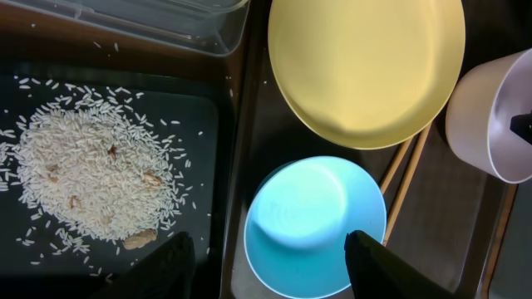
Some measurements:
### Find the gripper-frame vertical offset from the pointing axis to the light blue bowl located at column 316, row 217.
Down by 10.1 cm.

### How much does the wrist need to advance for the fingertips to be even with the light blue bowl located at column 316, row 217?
13.5 cm.

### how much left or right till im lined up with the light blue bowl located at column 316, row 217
Right by 4.7 cm.

